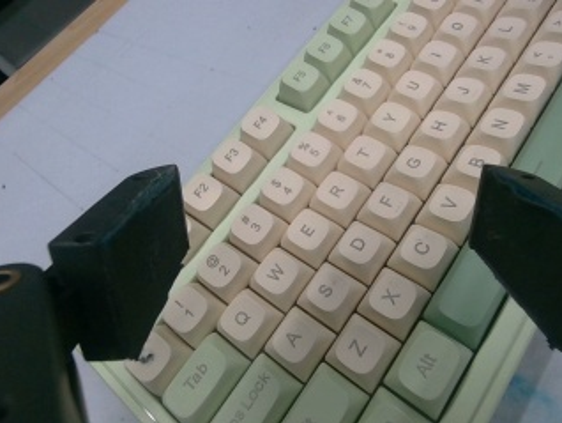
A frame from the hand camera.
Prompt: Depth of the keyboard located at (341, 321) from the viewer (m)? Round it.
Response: The camera is 0.12 m from the keyboard located at (341, 321).

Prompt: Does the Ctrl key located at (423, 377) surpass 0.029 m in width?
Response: no

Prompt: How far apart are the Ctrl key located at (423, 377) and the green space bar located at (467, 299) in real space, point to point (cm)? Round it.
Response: 3 cm

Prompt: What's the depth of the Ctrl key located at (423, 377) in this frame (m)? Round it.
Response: 0.11 m or so.

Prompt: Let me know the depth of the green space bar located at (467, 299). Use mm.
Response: Depth: 115 mm.

